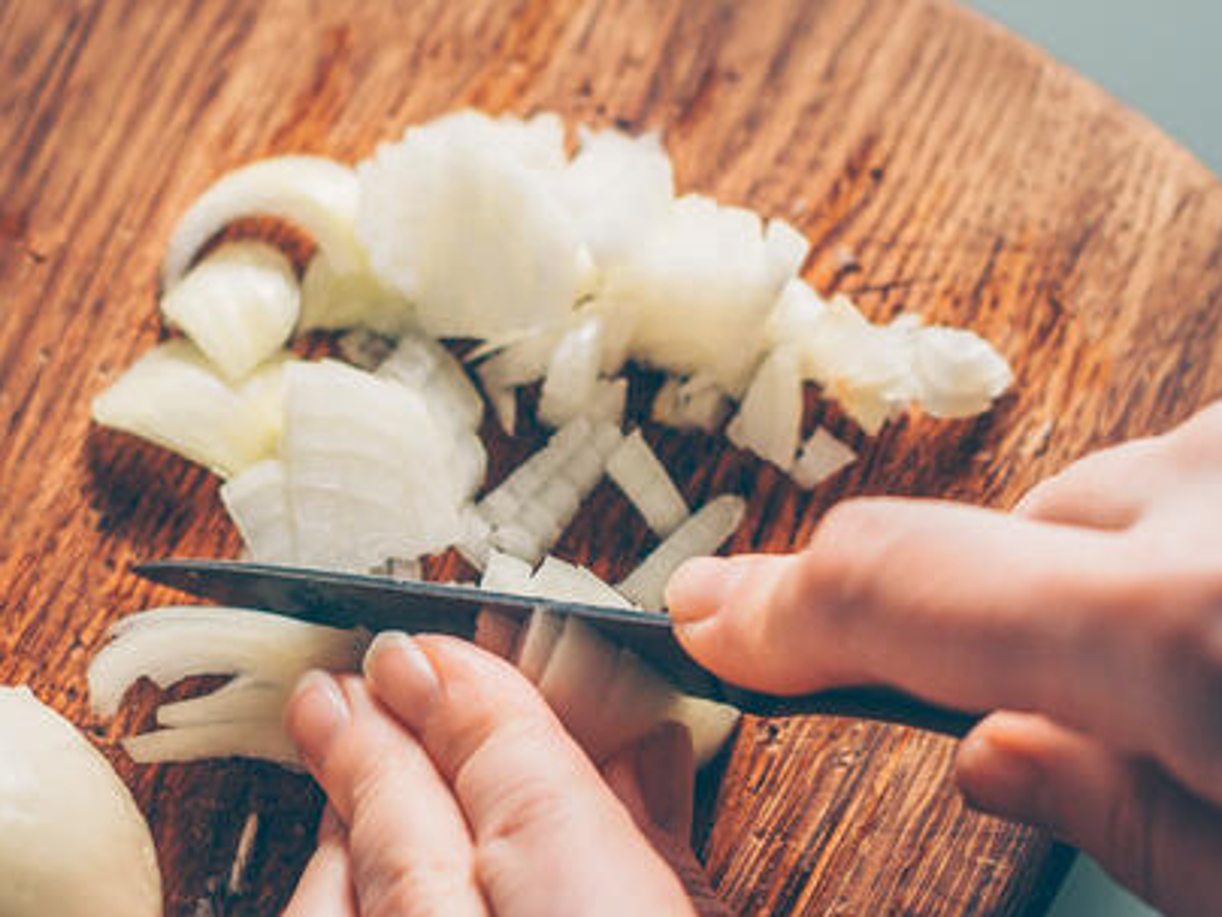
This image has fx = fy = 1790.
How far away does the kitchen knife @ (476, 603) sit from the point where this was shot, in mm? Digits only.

270

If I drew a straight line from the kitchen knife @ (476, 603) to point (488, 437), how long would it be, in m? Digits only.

0.053

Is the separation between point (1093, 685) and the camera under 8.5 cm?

no

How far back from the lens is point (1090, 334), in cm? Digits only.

31.9

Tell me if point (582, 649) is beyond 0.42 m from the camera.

no

